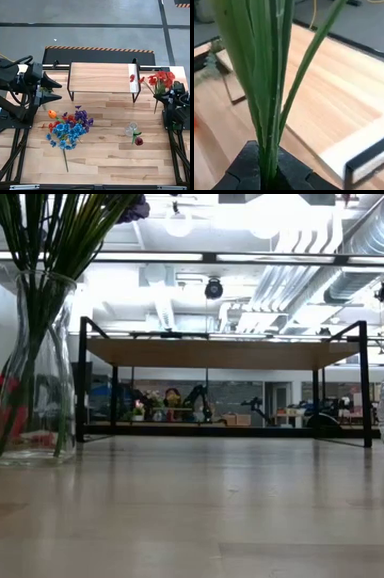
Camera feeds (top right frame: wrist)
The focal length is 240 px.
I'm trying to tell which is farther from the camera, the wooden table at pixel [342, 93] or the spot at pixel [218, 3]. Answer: wooden table at pixel [342, 93]
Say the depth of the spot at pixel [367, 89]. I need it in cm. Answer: 36.8
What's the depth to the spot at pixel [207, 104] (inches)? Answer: 24.7
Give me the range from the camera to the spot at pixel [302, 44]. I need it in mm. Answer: 501
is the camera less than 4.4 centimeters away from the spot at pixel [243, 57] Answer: nope
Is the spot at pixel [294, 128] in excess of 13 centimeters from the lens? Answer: yep
